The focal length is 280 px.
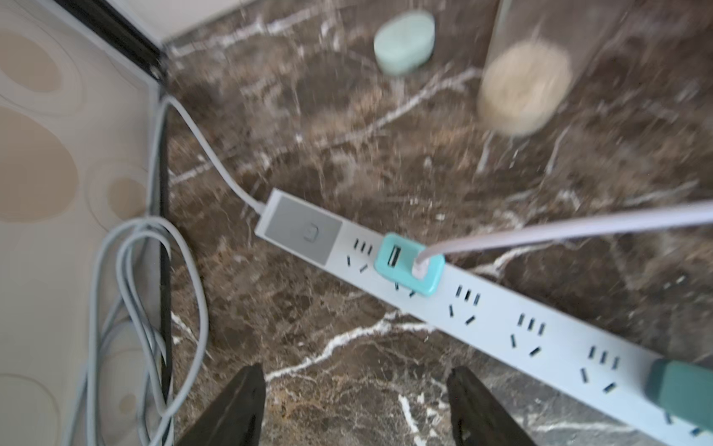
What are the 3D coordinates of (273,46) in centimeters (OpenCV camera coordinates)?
(-10.1, -20.0, 33.9)

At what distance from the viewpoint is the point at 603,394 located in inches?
6.80

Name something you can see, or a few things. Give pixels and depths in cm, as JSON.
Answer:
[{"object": "white power strip", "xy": [521, 331], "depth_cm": 19.0}]

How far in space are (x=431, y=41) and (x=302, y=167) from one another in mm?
169

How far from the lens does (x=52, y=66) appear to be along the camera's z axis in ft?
1.026

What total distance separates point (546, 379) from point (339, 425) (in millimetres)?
158

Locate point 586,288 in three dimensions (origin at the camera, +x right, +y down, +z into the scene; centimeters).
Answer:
(17.1, 4.5, 21.2)

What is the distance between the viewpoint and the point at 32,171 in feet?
0.895

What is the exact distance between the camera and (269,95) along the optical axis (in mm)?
325

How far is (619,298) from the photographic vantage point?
206 mm

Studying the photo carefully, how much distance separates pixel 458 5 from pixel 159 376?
0.476 m

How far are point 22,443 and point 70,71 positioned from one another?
35.7 cm

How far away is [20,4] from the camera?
298mm

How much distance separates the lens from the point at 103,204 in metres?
0.329

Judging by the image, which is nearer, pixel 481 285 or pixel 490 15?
pixel 481 285

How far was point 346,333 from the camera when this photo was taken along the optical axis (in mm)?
248

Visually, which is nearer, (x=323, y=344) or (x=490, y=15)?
(x=323, y=344)

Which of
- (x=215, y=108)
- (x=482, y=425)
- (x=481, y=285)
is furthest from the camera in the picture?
(x=215, y=108)
